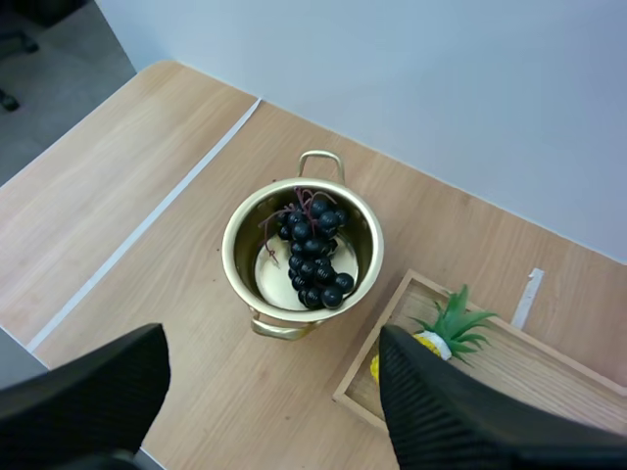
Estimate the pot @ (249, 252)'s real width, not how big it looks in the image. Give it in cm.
roughly 16.4 centimeters

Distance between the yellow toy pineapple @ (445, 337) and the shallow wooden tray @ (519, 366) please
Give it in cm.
roughly 10.2 centimeters

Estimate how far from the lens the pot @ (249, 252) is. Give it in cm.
roughly 43.7 centimeters

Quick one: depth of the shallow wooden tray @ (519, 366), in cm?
roughly 38.7 centimeters

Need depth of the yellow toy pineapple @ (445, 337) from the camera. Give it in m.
roughly 0.353 meters

